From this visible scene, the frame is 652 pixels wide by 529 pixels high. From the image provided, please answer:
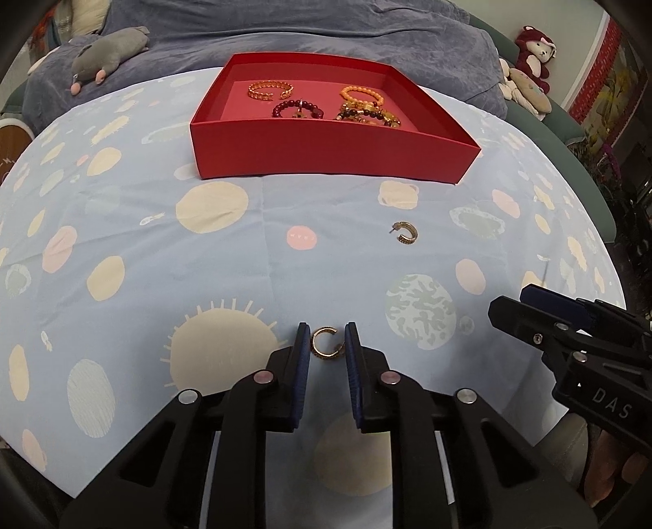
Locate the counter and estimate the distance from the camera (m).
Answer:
(122,252), 0.128 m

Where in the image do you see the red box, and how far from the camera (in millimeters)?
[326, 150], 169 millimeters

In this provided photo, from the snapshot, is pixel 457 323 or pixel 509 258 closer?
pixel 457 323

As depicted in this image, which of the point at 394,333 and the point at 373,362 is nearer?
the point at 373,362

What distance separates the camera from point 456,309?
0.492 ft

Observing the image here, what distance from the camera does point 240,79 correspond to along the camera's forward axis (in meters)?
0.277

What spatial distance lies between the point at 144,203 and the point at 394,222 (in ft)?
0.626

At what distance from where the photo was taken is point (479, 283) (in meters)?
0.164

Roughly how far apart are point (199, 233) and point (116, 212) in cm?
8.5

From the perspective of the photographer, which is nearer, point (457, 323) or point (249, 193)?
point (457, 323)

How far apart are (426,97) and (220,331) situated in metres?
0.319

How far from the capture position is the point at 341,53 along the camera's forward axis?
2.116ft

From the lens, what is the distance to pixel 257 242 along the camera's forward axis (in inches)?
5.89

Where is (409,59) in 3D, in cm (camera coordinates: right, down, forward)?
(34.0, -84.1, 72.8)

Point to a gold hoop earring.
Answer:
[324,348]

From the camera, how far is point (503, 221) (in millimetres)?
212

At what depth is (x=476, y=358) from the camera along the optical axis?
0.438 feet

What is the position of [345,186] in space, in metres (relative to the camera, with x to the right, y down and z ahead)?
(0.014, -0.061, 0.188)

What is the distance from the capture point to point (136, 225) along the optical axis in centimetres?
14.0

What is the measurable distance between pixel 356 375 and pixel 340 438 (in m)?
0.048
